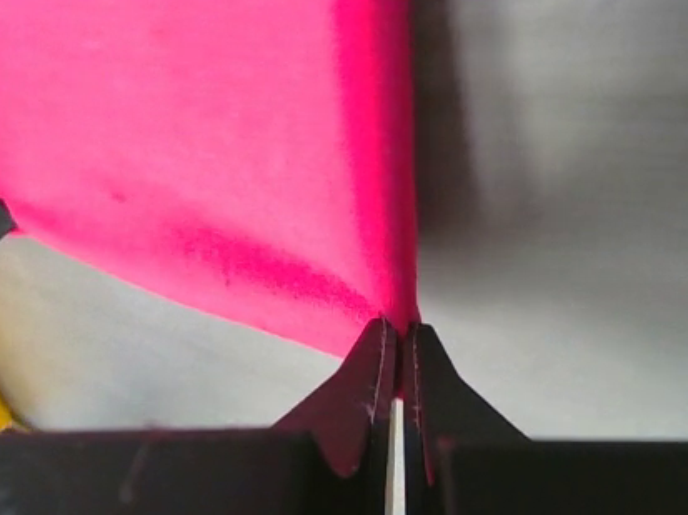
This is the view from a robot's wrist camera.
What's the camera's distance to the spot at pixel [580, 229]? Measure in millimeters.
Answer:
About 133 mm.
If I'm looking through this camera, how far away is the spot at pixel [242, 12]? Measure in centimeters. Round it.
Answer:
About 16 cm.
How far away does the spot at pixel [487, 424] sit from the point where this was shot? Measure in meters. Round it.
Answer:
About 0.08 m.
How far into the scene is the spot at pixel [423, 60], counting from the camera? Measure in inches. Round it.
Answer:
About 6 in.
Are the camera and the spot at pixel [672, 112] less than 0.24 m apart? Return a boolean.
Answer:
True
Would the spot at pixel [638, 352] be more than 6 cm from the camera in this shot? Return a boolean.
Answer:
True
